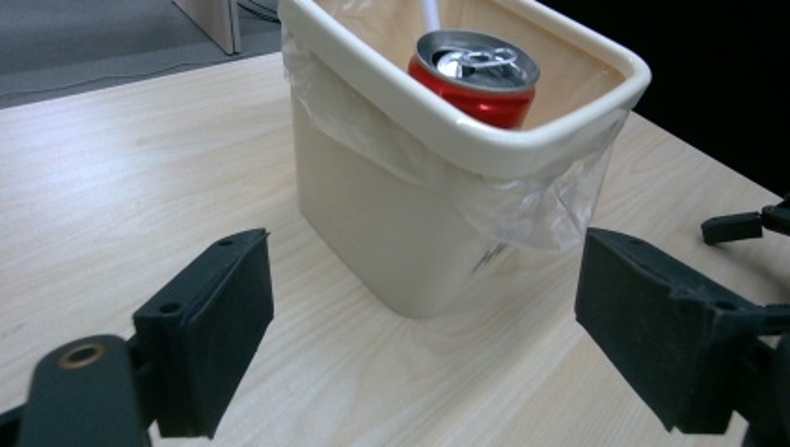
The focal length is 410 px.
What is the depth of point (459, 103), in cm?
15.7
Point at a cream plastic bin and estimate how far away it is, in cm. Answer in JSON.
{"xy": [431, 189], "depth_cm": 17.3}
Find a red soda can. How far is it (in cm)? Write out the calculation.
Location: (476, 69)
Opposite edges: (417, 43), (532, 100)
Size in the image = √((532 − 417)² + (100 − 43)²) = 128 px
Actual size ≈ 5.5 cm
Distance = focal length × actual size ÷ size in the image = 410 × 5.5 ÷ 128 = 17.6 cm
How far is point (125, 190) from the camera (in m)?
0.284
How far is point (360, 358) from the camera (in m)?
0.237
